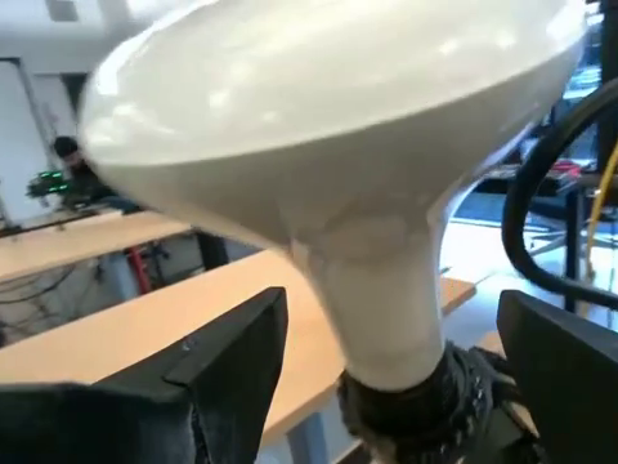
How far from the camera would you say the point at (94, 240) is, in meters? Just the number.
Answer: 1.947
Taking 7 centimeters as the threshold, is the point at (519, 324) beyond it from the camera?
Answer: Yep.
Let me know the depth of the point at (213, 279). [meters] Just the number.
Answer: 1.159
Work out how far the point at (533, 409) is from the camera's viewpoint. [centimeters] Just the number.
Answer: 8.4
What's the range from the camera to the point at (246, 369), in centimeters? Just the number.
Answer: 8.0
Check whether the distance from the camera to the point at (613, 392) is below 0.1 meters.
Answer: Yep.
